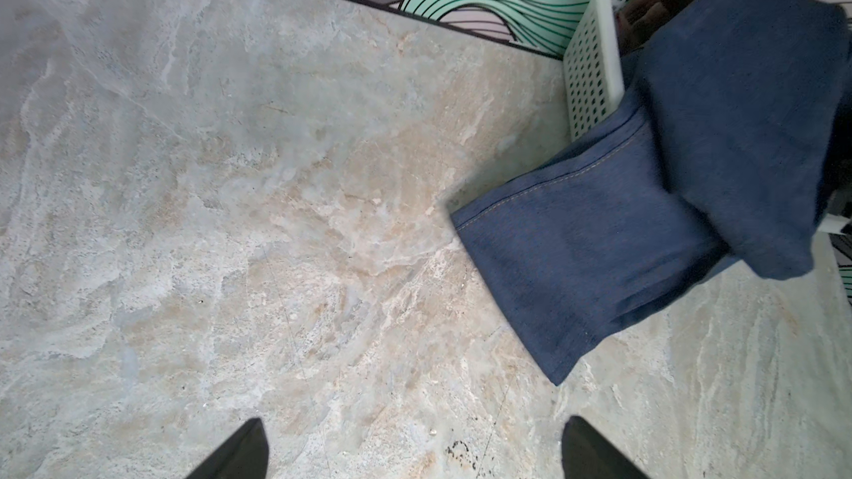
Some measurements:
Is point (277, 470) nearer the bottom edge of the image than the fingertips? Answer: Yes.
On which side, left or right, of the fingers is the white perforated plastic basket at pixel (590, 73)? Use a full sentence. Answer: To reach the white perforated plastic basket at pixel (590, 73), the hand has to go right.
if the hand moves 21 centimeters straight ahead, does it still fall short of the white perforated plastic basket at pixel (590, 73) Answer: yes
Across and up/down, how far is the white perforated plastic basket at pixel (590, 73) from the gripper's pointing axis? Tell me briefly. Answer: Move the gripper 18.3 centimeters right and 7.0 centimeters up.
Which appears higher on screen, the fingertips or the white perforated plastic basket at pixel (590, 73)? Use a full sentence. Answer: In the image, the white perforated plastic basket at pixel (590, 73) appears higher than the fingertips.
